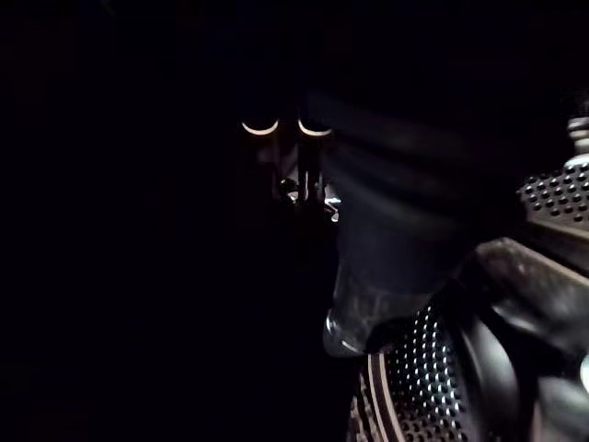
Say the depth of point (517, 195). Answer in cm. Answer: Around 6.3 centimeters
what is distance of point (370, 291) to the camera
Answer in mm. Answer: Around 84 millimeters
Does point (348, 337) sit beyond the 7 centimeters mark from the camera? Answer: Yes
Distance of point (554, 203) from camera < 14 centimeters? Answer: No
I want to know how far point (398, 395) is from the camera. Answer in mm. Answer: Around 397 millimeters
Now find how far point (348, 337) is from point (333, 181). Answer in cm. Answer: Around 7.0 centimeters
